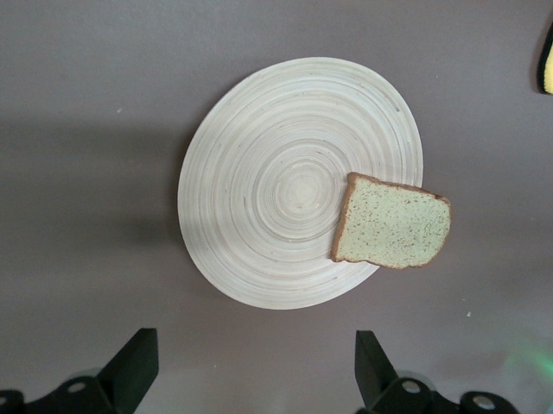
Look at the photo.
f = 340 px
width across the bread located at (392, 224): 14 centimetres
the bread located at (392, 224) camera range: 42 centimetres
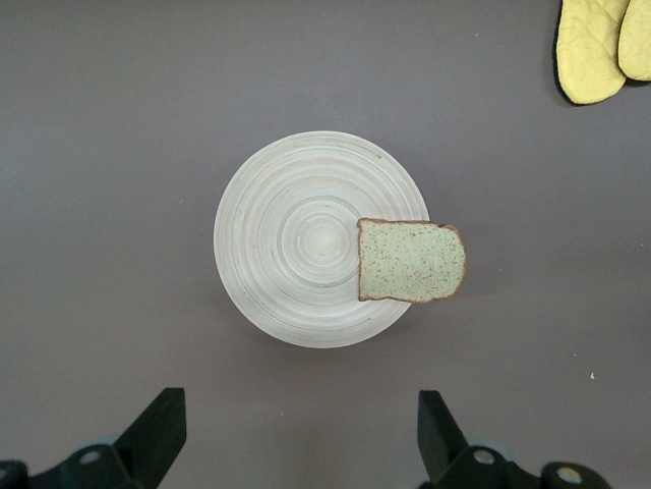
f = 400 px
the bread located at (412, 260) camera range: 52 centimetres
